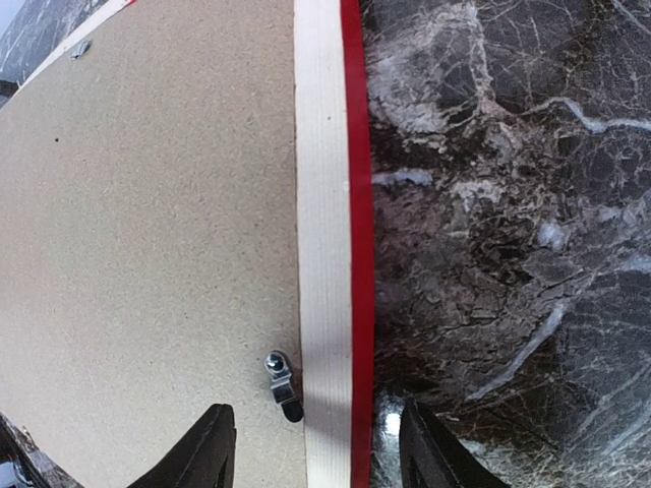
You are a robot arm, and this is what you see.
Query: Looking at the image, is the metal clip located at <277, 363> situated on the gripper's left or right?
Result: The metal clip located at <277, 363>? left.
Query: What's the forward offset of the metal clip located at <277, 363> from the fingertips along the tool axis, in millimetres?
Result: Around 23 millimetres to go.
